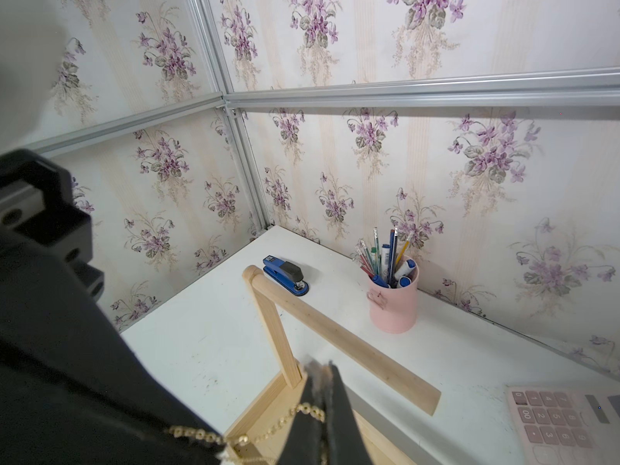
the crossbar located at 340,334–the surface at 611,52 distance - 15.8 inches
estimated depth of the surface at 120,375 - 2.8 inches
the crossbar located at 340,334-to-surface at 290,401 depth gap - 7.9 inches
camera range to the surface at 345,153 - 22.7 inches
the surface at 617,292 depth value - 14.5 inches
